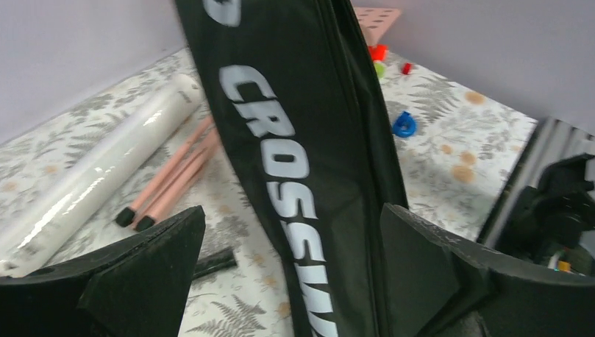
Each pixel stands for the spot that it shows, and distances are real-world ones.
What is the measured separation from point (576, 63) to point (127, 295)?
763mm

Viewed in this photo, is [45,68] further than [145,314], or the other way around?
[45,68]

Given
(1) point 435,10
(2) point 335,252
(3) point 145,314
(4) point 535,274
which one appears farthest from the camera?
(1) point 435,10

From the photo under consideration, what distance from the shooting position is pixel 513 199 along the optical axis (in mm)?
516

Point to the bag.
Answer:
[298, 140]

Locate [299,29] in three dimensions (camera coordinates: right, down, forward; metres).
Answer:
(0.002, -0.106, 0.241)

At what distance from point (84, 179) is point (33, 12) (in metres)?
0.291

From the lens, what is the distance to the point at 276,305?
0.406 metres

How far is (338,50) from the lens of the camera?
23.9 cm

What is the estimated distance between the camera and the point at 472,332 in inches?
2.96

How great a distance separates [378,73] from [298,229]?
19.64 inches

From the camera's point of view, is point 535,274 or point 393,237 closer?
point 535,274

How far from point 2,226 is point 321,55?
1.724ft

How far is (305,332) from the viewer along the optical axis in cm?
36.1

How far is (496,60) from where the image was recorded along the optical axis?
0.644 meters

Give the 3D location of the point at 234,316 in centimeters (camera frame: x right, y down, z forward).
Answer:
(-7.9, 18.8, 39.6)

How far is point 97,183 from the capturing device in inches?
17.96

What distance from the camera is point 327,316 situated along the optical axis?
0.316 m
